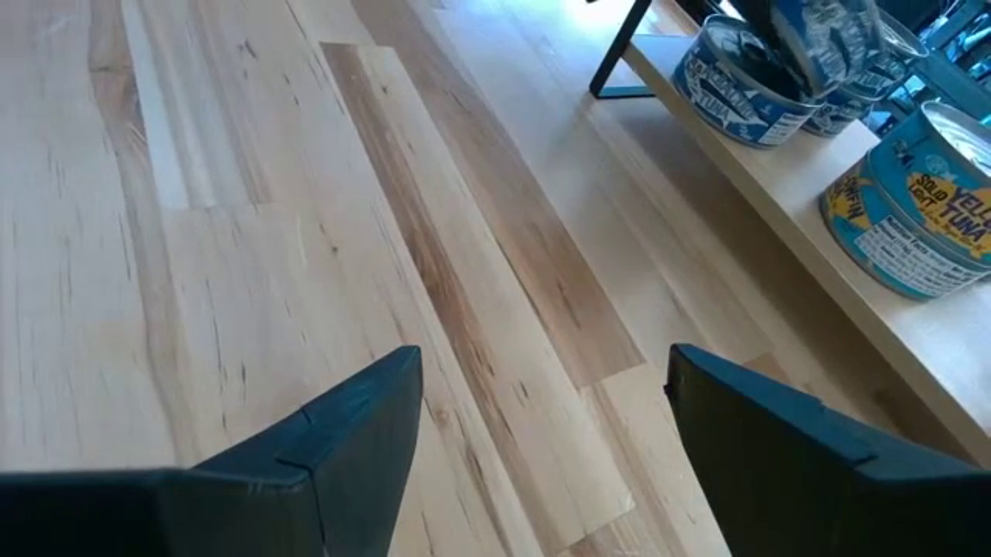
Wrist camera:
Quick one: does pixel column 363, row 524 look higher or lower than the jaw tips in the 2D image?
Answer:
In the 2D image, pixel column 363, row 524 appears lower than the jaw tips.
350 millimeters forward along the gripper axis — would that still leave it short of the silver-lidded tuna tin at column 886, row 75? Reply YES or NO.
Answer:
NO
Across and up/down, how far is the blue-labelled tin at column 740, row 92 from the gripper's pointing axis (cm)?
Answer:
Shift 11.9 centimeters right and 5.7 centimeters up.
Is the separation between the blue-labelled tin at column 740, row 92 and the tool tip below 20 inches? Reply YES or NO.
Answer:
YES
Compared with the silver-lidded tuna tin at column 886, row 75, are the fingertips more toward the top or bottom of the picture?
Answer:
The fingertips are closer to the bottom edge than the silver-lidded tuna tin at column 886, row 75.
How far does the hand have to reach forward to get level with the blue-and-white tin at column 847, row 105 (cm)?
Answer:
Close to 25.4 centimeters.
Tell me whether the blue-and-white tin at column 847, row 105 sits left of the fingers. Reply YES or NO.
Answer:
NO
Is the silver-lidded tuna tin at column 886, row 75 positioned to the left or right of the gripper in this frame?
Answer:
Right, as far as I can tell.
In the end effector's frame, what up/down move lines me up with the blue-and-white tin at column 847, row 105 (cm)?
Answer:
Go 4.9 centimeters up.
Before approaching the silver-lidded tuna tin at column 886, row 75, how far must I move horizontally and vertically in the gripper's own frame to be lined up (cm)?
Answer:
It's 22.8 centimeters right and 6.7 centimeters up.
